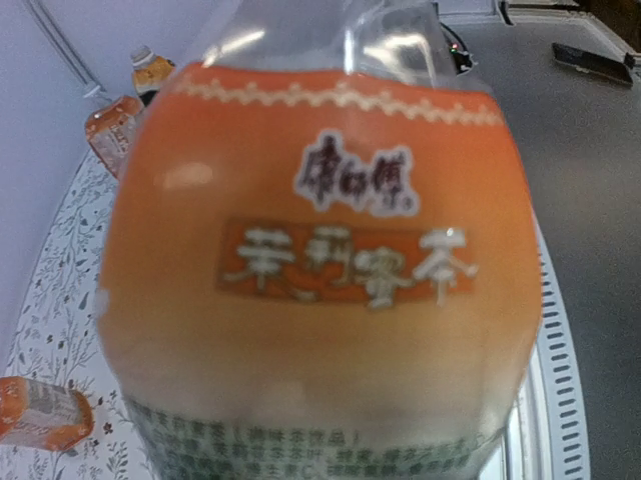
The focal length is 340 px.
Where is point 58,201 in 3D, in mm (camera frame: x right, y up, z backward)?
(-595, 79, -629)

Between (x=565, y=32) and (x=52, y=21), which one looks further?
(x=52, y=21)

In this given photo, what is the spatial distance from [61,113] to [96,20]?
0.244m

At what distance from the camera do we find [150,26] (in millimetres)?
628

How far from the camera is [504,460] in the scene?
0.723 feet

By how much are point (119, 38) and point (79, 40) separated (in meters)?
0.123

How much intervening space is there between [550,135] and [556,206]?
125mm

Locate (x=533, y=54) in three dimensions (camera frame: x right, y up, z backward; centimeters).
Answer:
(39.8, 33.5, -48.2)

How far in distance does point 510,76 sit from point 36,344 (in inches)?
35.91

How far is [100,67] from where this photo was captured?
27.64 inches

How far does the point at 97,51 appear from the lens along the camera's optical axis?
66.0 centimetres

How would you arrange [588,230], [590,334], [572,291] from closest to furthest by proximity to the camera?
[590,334] → [572,291] → [588,230]

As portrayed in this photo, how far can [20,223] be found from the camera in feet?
1.708

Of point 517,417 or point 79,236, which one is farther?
point 79,236

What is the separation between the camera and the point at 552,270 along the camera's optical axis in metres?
0.296

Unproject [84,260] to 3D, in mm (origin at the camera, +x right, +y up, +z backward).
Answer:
(-394, -42, -486)

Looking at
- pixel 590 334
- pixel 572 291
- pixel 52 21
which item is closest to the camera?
pixel 590 334

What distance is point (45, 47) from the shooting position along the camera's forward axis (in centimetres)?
56.3

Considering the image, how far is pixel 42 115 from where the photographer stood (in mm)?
581

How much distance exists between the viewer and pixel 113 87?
76.0 centimetres

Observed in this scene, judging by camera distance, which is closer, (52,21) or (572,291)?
(572,291)

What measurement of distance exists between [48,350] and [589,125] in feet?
2.948

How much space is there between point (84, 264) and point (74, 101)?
50.2 cm
